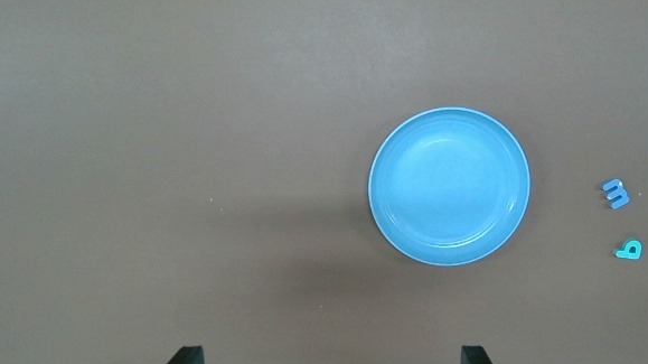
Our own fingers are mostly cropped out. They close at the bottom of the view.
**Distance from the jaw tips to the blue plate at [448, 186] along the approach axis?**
around 15.2 inches

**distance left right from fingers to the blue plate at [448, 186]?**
4.7 inches to the right

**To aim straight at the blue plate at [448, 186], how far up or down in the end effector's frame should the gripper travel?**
1.4 inches up

